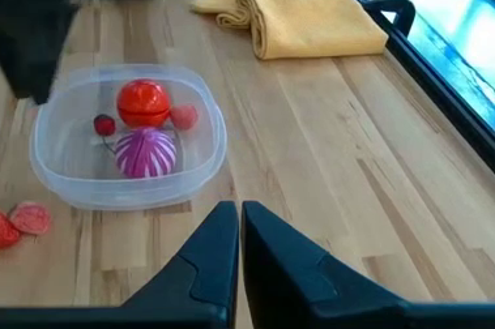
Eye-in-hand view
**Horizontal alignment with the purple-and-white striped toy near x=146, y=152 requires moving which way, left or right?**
left

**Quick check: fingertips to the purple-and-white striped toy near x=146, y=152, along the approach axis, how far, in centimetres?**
26.6

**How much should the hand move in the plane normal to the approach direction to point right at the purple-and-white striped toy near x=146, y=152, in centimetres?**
left: 6.2 / down: 8.5

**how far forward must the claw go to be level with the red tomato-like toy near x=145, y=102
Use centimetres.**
31.6

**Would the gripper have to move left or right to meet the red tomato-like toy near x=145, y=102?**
left

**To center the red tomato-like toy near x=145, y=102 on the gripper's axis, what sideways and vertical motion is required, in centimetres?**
left: 6.8 / down: 5.2

